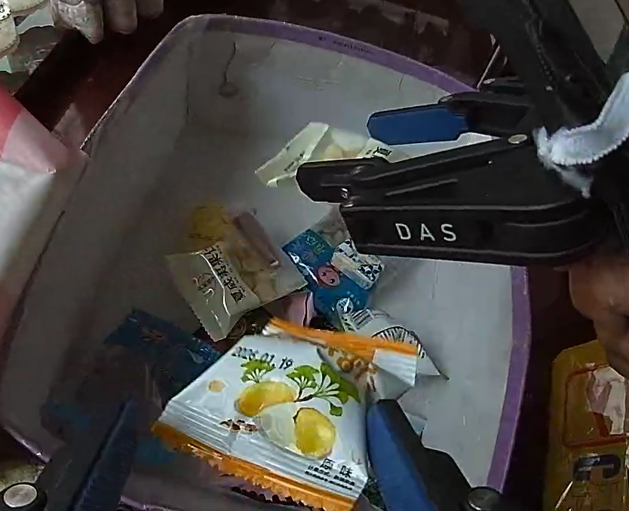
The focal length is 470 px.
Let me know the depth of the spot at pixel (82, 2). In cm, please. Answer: The spot at pixel (82, 2) is at a depth of 88.2 cm.
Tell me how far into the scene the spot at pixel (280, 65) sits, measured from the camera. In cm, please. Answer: In camera coordinates, the spot at pixel (280, 65) has a depth of 34.6 cm.
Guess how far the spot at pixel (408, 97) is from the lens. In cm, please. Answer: The spot at pixel (408, 97) is at a depth of 35.0 cm.
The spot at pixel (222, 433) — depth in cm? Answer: The distance between the camera and the spot at pixel (222, 433) comes out to 10.2 cm.
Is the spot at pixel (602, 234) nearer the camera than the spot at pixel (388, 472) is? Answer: nope
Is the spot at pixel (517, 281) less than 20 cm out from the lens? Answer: nope
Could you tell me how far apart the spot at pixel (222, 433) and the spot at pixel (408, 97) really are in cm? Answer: The spot at pixel (222, 433) and the spot at pixel (408, 97) are 31.4 cm apart.
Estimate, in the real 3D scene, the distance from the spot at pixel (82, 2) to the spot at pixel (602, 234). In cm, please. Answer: The vector from the spot at pixel (82, 2) to the spot at pixel (602, 234) has a length of 114.7 cm.
